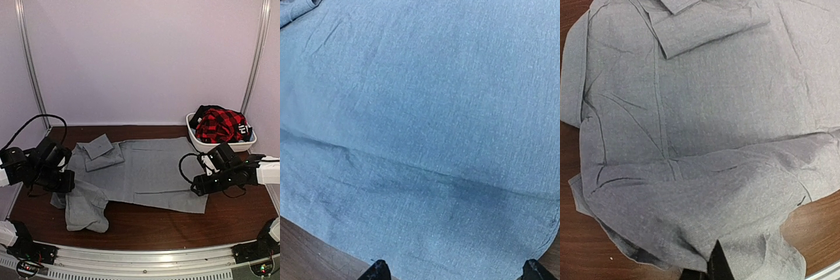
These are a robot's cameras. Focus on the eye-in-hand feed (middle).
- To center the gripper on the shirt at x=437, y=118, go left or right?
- Left
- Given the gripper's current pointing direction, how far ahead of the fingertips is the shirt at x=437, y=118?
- 4.3 in
